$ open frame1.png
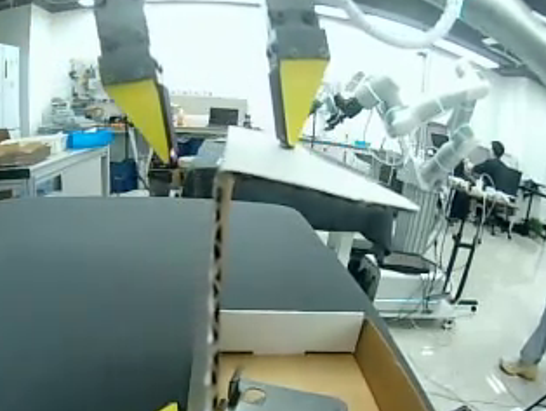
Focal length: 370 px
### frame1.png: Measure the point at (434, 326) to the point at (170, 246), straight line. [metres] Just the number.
1.84

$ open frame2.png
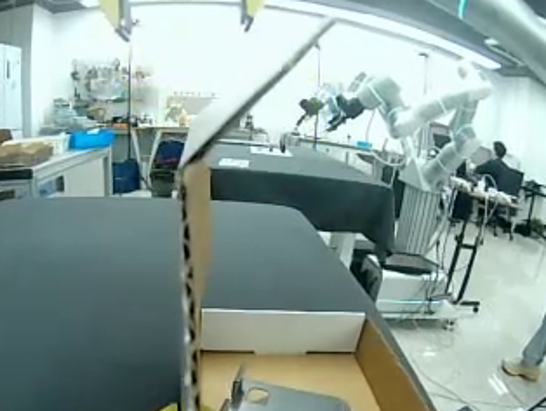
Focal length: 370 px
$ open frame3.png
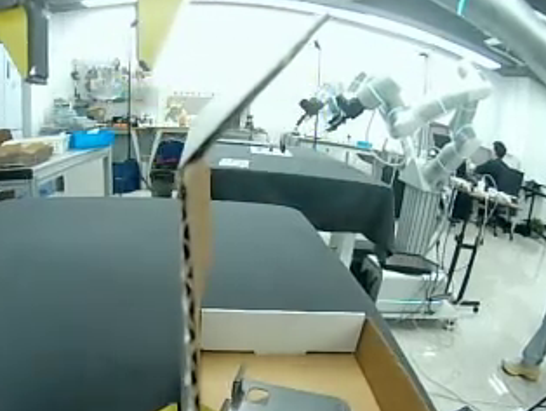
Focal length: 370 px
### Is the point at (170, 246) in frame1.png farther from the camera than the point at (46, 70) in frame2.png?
no

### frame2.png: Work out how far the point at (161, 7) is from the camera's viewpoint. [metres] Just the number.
4.15

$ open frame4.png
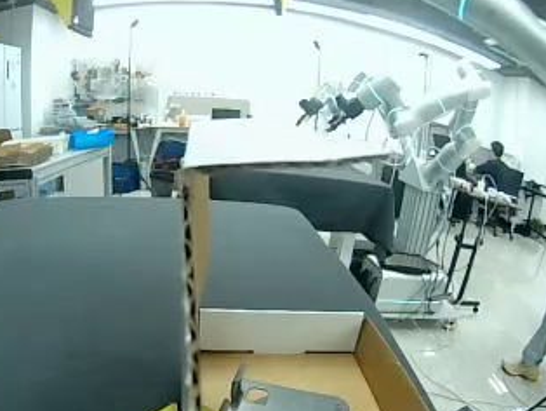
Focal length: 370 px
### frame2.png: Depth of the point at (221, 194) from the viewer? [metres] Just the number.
1.20

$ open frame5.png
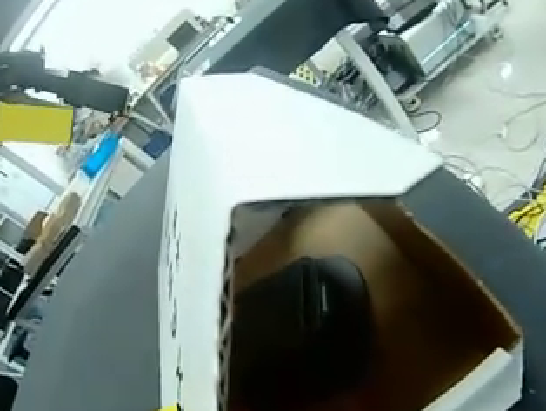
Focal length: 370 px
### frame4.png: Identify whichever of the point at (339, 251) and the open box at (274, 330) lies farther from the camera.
point at (339, 251)

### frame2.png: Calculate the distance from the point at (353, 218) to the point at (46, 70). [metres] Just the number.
4.38

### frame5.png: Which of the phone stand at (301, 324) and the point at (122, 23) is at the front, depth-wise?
phone stand at (301, 324)

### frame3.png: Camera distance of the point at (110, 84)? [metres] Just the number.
4.32

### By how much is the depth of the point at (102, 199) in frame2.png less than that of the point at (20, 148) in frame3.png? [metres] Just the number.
0.57

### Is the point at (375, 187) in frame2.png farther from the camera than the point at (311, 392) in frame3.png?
yes

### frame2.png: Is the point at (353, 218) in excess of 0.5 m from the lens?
yes

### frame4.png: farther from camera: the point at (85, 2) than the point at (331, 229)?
no

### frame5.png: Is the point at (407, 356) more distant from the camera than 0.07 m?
yes

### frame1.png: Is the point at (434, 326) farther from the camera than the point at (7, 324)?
yes

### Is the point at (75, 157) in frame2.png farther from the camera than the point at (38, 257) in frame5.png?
yes

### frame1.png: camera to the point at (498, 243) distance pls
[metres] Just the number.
4.05

